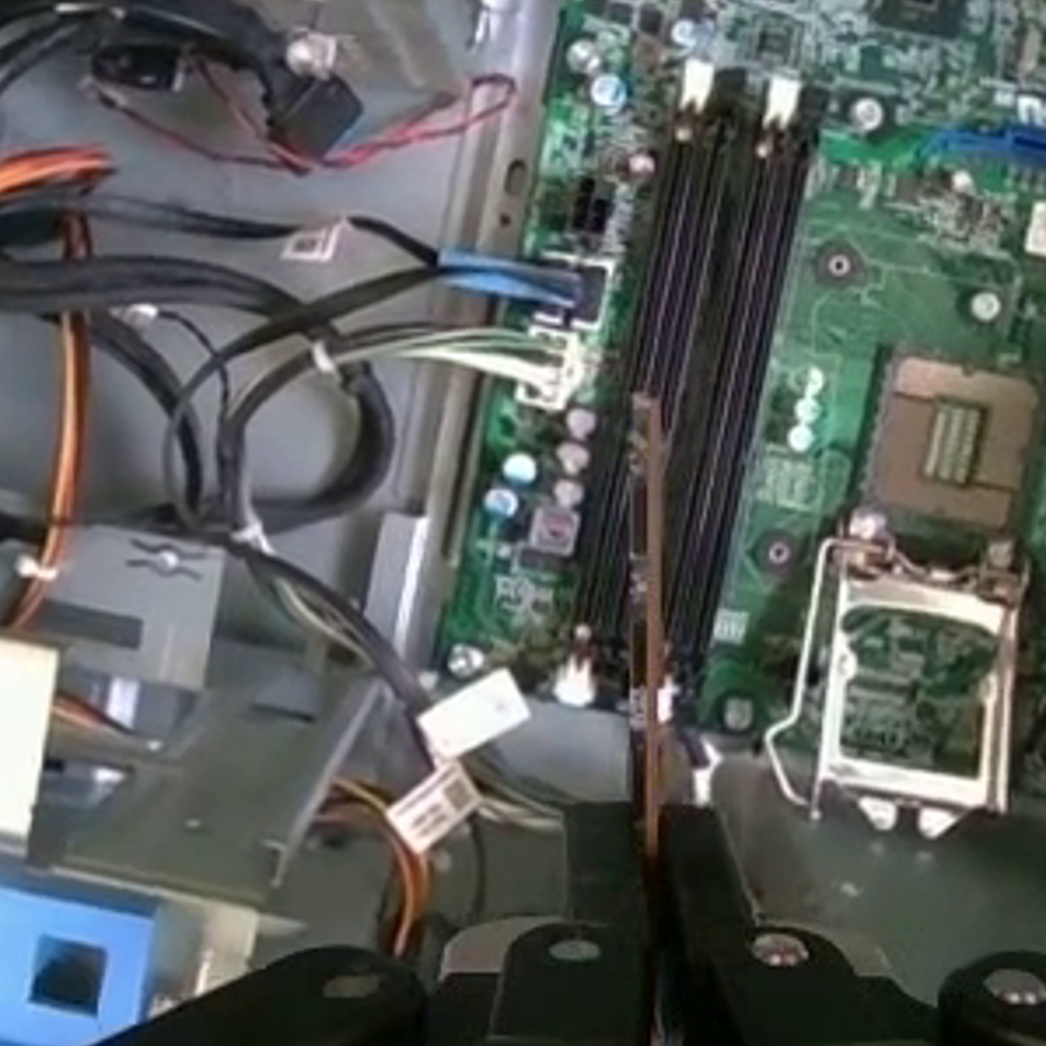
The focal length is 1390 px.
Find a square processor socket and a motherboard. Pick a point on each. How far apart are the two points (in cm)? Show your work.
Square processor socket: pixel (953, 442), depth ≈ 35.5 cm
Motherboard: pixel (1016, 166), depth ≈ 35.0 cm
Gap across the image ≈ 7.2 cm
Depth gap = 35.5 - 35.0 = 0.5 cm
Straight-line distance = sqrt(gap across the image^2 + depth gap^2) = sqrt(7.2^2 + 0.5^2) = 7.2 cm
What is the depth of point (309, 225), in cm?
35.9
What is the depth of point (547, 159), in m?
0.35
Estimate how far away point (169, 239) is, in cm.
36.2
